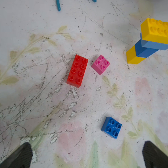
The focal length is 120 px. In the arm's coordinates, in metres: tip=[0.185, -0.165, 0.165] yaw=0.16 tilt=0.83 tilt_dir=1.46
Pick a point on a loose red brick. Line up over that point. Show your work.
Loose red brick: pixel (77, 71)
Spot straight below the gripper: (66, 134)
Gap right in the picture: about 0.015 m
Gap up in the picture: about 0.122 m
Picture right, in the arm's axes = (cos(yaw), sin(yaw)) = (cos(0.16), sin(0.16)) = (0.987, 0.159)
Picture up, in the arm's axes = (-sin(yaw), cos(yaw)) = (-0.159, 0.987)
Move = gap right * picture right + gap up * picture up = 0.015 * (0.987, 0.159) + 0.122 * (-0.159, 0.987) = (-0.005, 0.123) m
Target = tip + move = (0.185, -0.165) + (-0.005, 0.123) = (0.180, -0.042) m
Length of the move = sqrt((-0.005)^2 + 0.123^2) = 0.123 m
Lined up before moving (within 0.02 m)? 0.123 >= 0.02, so no
